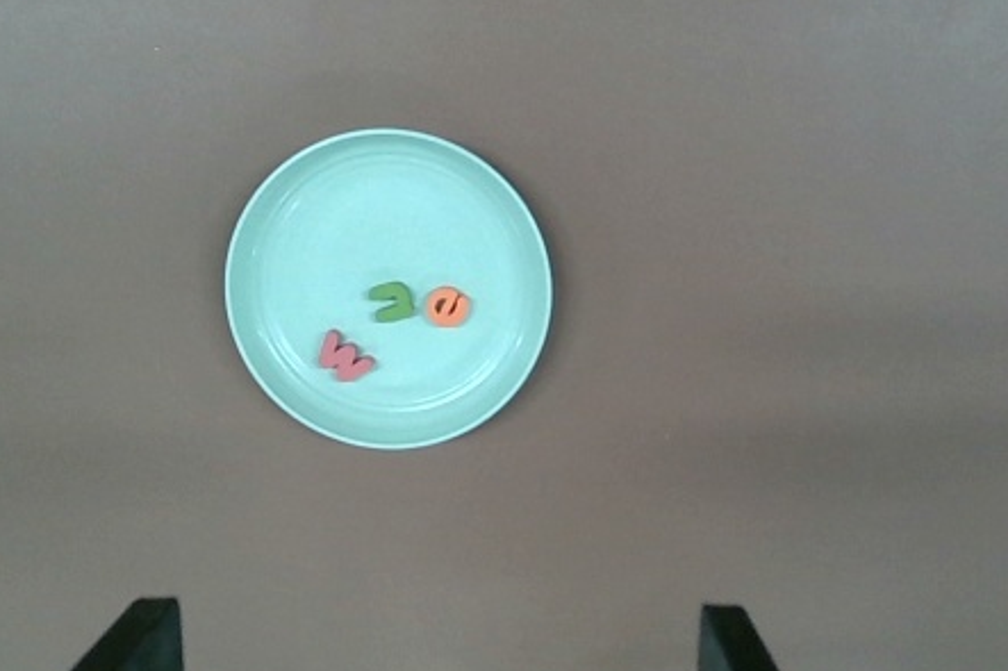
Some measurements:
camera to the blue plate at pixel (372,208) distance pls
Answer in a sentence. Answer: The blue plate at pixel (372,208) is at a depth of 0.541 m.
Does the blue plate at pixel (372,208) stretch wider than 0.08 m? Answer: yes
